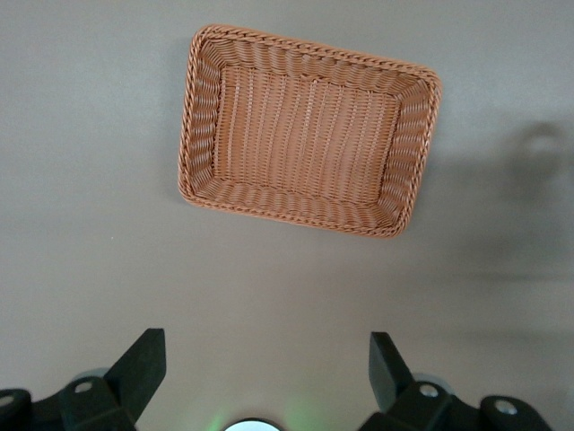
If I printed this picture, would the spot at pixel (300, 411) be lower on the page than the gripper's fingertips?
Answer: yes
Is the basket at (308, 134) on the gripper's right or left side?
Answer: right
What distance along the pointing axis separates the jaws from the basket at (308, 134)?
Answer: 39.4 cm
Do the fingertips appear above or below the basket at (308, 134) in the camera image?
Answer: below
